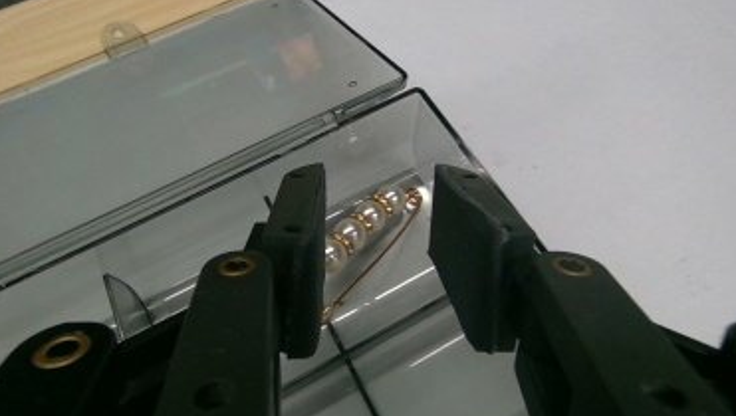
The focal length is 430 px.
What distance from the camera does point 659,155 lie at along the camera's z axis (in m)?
0.180

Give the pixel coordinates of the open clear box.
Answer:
(175, 159)

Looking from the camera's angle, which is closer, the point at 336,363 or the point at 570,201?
the point at 336,363

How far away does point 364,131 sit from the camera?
0.493 feet

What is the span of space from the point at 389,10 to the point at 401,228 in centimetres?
11.6

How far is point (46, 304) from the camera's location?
0.140m

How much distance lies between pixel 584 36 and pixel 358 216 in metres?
0.144

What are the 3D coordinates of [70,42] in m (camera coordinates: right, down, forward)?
(-0.174, -0.097, 0.240)

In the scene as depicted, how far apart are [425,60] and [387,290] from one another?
0.109 m

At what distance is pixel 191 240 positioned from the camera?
15.3 cm

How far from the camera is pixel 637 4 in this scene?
0.214 meters

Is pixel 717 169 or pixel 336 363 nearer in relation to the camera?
pixel 336 363

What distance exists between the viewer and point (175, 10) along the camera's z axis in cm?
24.5

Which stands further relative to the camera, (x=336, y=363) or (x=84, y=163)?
(x=84, y=163)

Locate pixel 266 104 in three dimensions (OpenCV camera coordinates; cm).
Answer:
(-4.6, -4.7, 19.1)

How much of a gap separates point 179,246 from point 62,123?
0.100 m

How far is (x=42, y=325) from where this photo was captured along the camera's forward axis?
0.148 metres

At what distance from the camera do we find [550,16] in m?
0.211

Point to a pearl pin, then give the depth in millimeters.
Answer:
(366, 220), 160 millimeters
